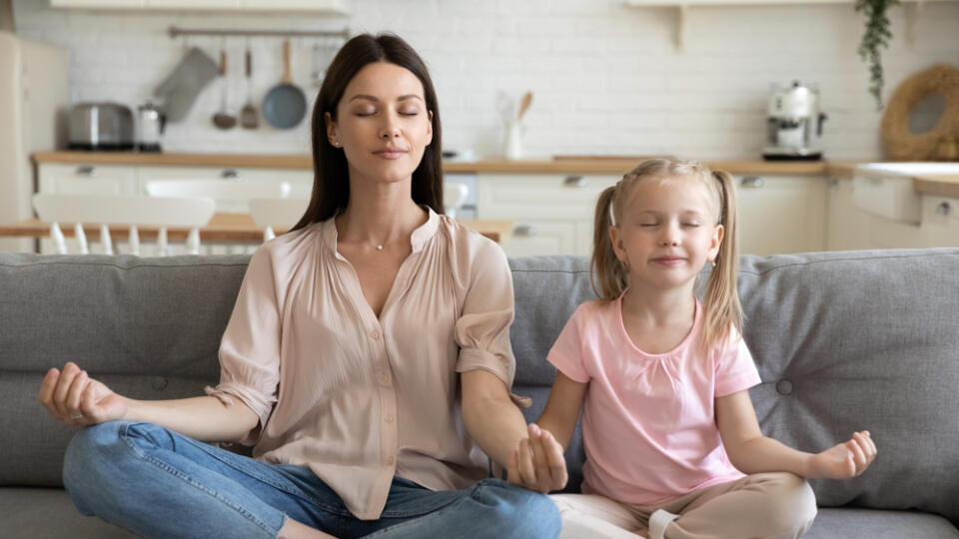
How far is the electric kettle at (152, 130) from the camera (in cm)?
484.0
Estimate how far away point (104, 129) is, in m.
4.72
